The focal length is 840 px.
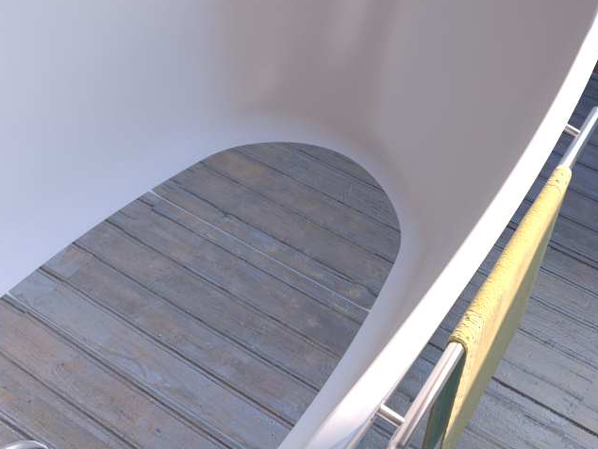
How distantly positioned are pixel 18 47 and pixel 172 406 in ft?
2.50

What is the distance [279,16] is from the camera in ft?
6.65

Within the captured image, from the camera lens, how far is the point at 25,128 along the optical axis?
1748 millimetres

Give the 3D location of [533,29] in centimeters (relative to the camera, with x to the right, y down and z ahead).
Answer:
(47, -39, 166)

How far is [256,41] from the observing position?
2039mm

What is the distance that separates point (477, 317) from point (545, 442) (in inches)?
24.7

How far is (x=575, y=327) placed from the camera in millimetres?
1677

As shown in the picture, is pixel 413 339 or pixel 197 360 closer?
pixel 413 339

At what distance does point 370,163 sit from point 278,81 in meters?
0.31

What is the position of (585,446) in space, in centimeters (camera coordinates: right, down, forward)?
(52, 41, 149)

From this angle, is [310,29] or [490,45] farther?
[310,29]

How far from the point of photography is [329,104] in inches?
81.6

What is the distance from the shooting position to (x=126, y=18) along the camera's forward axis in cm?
184

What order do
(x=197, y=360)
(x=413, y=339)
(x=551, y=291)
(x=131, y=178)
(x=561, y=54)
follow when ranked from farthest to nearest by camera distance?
(x=131, y=178)
(x=551, y=291)
(x=197, y=360)
(x=561, y=54)
(x=413, y=339)

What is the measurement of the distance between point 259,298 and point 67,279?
1.30 ft

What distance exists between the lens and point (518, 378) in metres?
1.59

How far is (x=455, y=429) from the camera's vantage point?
118 cm

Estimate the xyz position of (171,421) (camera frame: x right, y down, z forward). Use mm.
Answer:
(-231, 357, 1522)

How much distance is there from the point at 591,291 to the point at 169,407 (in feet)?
2.97

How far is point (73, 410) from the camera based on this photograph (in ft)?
5.04

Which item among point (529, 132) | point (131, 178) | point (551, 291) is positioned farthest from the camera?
point (131, 178)

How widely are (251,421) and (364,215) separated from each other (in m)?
0.58

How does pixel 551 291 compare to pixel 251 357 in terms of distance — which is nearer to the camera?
pixel 251 357
